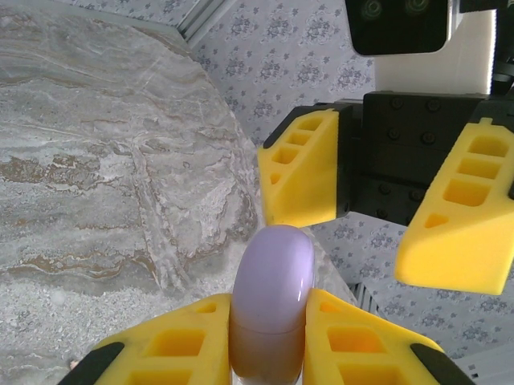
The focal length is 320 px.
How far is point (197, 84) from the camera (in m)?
0.63
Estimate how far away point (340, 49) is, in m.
0.62
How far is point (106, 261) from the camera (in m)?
0.32
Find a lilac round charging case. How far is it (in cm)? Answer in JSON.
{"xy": [273, 265], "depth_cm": 8.1}
